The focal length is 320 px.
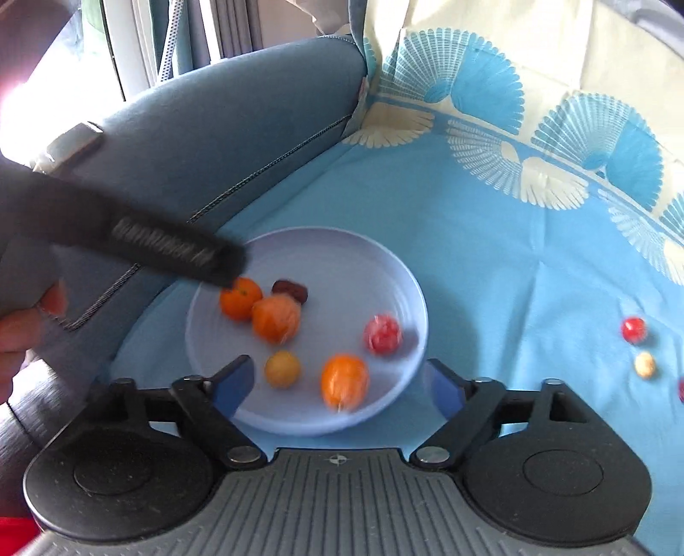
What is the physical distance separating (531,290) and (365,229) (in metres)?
0.20

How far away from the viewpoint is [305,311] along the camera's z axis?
0.28 meters

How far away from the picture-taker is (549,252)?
1.086 feet

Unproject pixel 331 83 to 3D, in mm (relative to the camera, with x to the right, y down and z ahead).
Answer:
(-14, -324, 437)

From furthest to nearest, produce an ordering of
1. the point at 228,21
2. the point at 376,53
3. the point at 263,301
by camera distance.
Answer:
the point at 228,21
the point at 376,53
the point at 263,301

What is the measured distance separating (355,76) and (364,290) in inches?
16.27

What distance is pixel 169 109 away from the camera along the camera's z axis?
26.6 centimetres

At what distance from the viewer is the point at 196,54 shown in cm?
61.2

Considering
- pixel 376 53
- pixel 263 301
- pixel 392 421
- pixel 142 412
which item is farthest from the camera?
pixel 376 53

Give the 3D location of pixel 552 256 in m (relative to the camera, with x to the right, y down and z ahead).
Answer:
(0.259, -0.037, 0.327)

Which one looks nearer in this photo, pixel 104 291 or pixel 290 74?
pixel 104 291

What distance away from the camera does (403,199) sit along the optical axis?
0.39 meters

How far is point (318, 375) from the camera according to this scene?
240 mm

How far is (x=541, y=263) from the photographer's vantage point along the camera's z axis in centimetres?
32.1

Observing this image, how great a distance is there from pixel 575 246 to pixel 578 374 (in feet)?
0.62

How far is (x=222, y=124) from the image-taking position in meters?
0.31

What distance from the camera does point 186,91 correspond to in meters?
0.28

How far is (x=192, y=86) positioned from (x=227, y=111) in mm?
59

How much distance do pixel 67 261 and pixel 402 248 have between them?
329 millimetres

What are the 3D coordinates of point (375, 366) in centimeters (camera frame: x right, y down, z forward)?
(2.7, 6.2, 24.2)

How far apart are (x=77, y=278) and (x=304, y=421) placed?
0.23m

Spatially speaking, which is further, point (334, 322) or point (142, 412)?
point (334, 322)

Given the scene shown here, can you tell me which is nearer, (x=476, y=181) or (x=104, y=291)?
(x=104, y=291)
